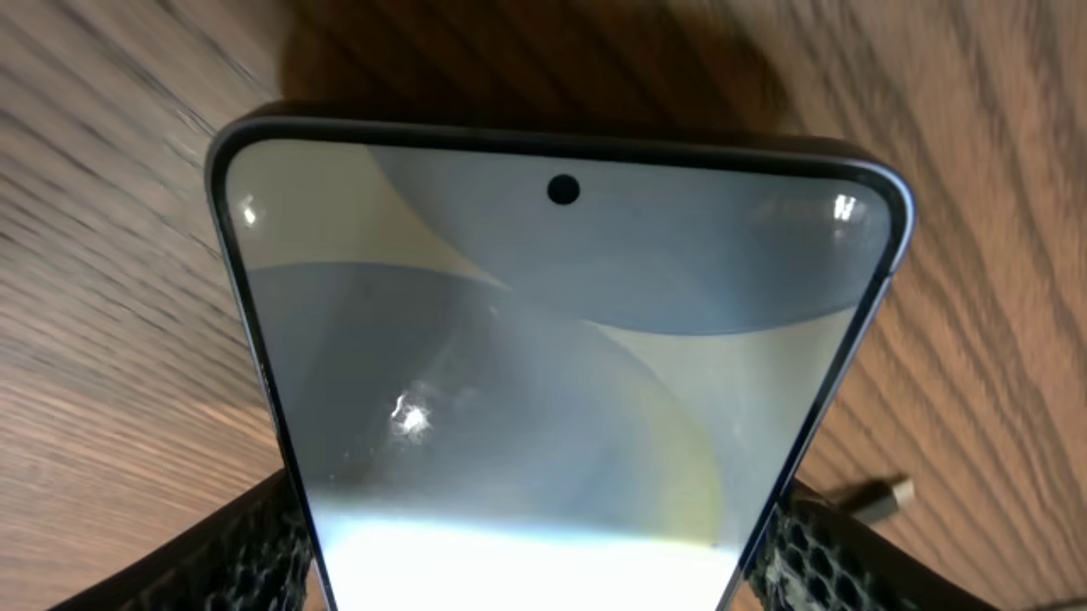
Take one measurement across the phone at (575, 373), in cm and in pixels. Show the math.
Real span ~ 7.5 cm
Endpoints: (253, 355), (834, 388)
Apparent span = sqrt((834 - 253)**2 + (388 - 355)**2) = 582 px
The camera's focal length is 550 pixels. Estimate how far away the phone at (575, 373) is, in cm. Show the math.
Depth = focal length * real span / apparent span = 550 * 7.5 / 582 = 7.1 cm
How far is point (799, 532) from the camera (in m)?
0.08
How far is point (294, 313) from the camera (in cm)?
6.6
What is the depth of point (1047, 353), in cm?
12.3
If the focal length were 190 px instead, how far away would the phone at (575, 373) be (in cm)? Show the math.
Depth = focal length * real span / apparent span = 190 * 7.5 / 582 = 2.4 cm
